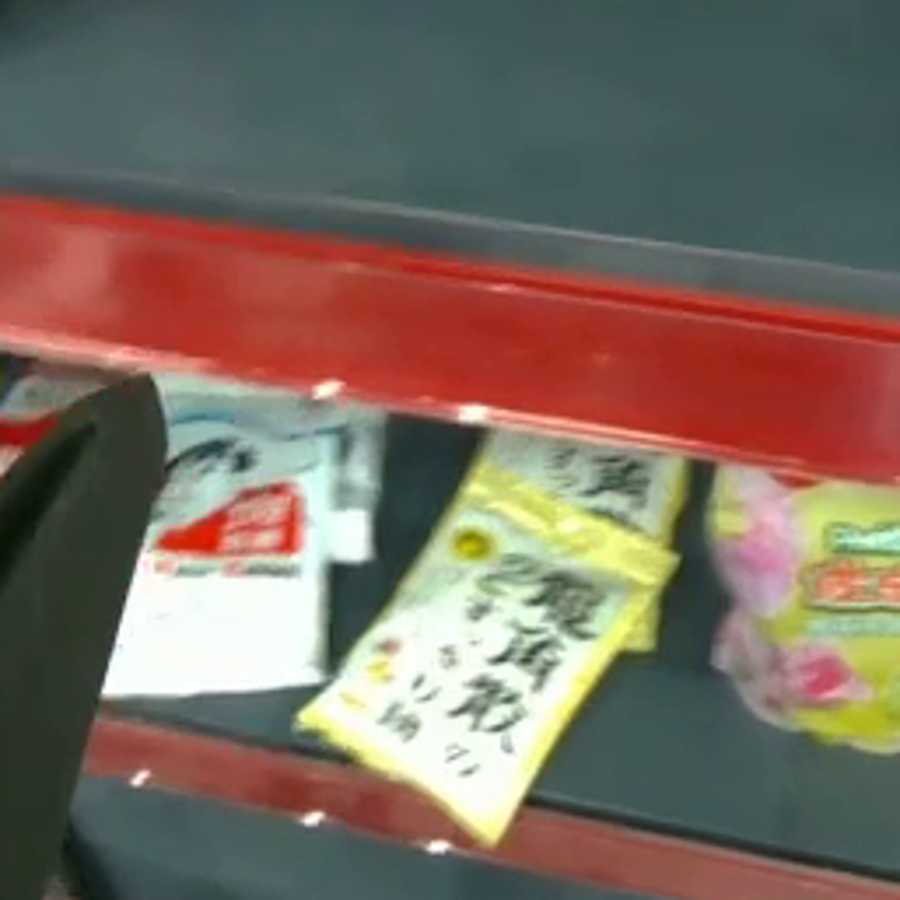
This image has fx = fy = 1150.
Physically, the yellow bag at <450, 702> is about 18.8 centimetres in length.
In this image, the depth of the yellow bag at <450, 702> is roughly 63.9 centimetres.
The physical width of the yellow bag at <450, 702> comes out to 12.7 centimetres.
